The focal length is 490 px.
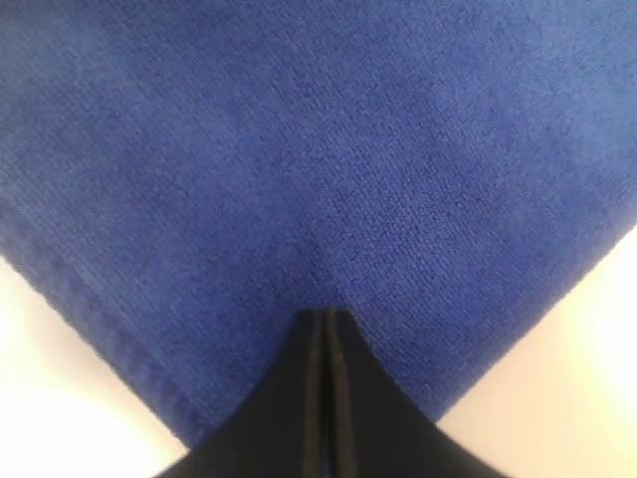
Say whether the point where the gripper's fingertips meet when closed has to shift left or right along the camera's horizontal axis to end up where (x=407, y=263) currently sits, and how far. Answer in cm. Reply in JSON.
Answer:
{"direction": "right", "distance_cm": 2.2}

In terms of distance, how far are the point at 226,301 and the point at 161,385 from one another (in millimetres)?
22

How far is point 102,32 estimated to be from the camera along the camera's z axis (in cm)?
10.4

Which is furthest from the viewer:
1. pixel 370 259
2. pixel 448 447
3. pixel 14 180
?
pixel 370 259

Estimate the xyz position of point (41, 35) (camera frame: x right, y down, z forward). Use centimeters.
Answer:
(-5.6, -3.7, 10.0)

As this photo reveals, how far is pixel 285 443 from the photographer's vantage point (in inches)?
2.60

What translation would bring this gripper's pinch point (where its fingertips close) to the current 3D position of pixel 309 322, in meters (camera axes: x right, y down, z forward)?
(-0.003, -0.009, -0.013)

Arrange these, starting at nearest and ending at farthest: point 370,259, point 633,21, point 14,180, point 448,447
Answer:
1. point 448,447
2. point 14,180
3. point 370,259
4. point 633,21

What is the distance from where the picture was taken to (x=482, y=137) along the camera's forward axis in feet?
0.44

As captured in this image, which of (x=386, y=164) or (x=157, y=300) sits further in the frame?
(x=386, y=164)

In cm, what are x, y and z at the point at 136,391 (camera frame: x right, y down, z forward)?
(-3.8, 3.7, 10.4)

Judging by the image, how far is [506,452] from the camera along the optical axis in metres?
0.16

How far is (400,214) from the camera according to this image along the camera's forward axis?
0.415ft

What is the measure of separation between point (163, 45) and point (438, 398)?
0.359ft

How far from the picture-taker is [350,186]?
122 mm

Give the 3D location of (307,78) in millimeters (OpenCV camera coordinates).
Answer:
(-2, -34, 119)

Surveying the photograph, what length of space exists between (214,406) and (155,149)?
58mm

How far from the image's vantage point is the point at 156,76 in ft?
0.35

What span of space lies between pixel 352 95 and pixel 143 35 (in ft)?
0.16

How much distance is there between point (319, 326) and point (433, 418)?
49mm

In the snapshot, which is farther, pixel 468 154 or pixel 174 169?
pixel 468 154

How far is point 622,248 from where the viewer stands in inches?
6.53

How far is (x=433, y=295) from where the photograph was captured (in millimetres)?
129

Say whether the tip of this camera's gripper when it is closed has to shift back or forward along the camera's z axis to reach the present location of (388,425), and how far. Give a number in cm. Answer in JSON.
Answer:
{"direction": "back", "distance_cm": 4.9}

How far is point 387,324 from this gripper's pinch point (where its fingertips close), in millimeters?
18

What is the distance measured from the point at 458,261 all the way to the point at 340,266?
0.111 feet
